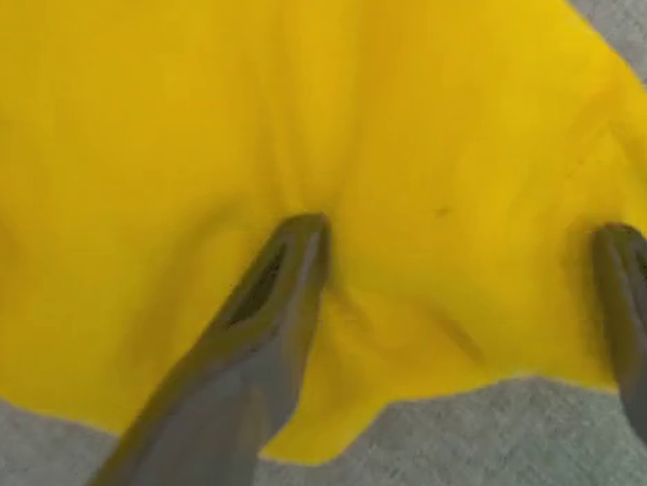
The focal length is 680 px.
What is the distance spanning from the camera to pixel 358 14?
10.3 centimetres

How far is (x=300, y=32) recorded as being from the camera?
0.341ft

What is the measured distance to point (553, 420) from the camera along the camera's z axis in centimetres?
11.1

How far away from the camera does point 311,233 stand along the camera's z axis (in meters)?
0.100

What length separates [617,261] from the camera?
0.090m

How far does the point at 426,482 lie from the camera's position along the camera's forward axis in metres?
0.113

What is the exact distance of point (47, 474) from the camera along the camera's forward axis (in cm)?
11.4
